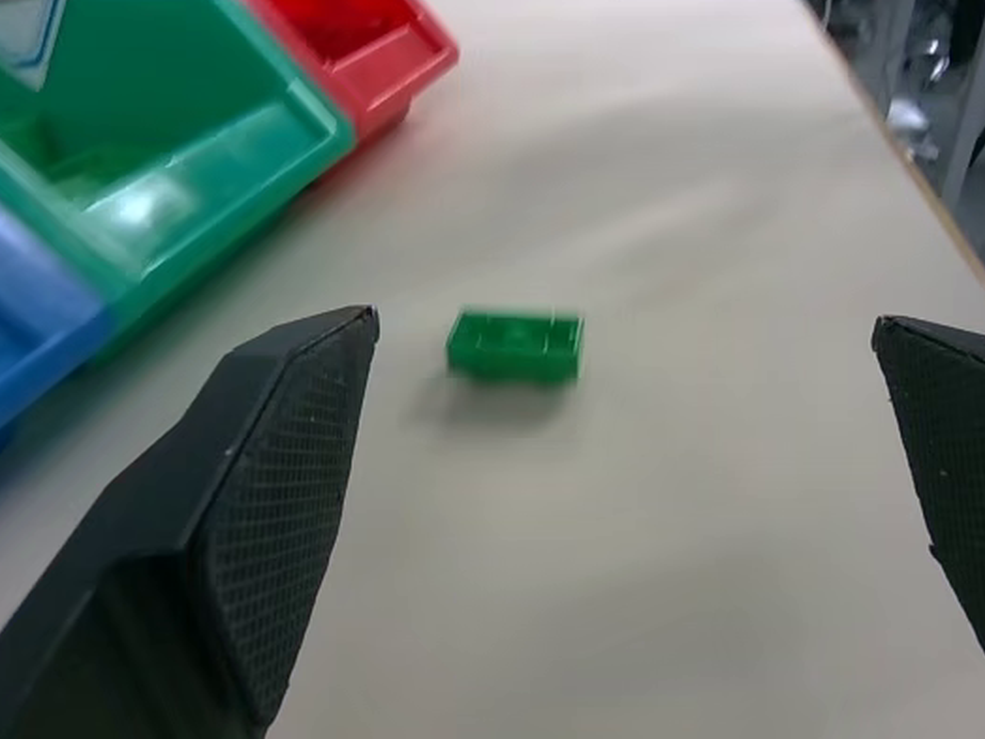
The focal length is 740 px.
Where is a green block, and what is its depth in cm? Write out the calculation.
Position in the image: (491, 345)
Edges: (448, 343), (579, 350)
Apparent size = sqrt((579 - 448)**2 + (350 - 343)**2) = 131 px
True size ~ 3.3 cm
Distance from the camera = focal length * true size / apparent size = 740 * 3.3 / 131 = 18.6 cm
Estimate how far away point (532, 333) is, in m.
0.19
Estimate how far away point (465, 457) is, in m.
0.17
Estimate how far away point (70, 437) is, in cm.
17.1
